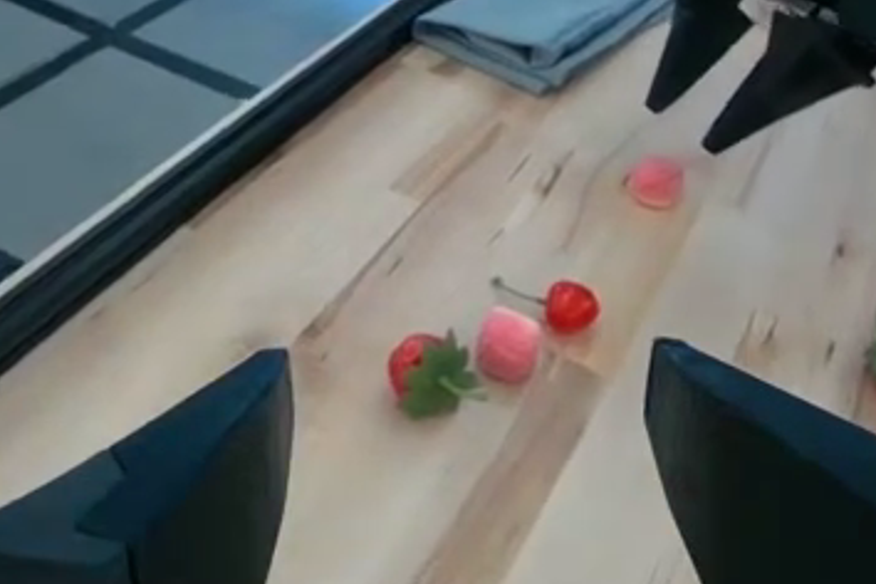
Q: does the gripper need to shift right to line up with the black rail at pixel (332, 60)
Return JSON.
A: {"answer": false}
Q: From the tips of the fingers, how far is it to the cherry at pixel (572, 305) in m? Return JSON.
A: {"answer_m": 0.268}
Q: how far is the black rail at pixel (332, 60) in front of gripper along the direction its pointing
(Unit: m) Return JSON.
A: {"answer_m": 0.429}
Q: In gripper-forward terms, how far away is the strawberry at pixel (429, 374) from the tips in m? Return JSON.
A: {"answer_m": 0.193}
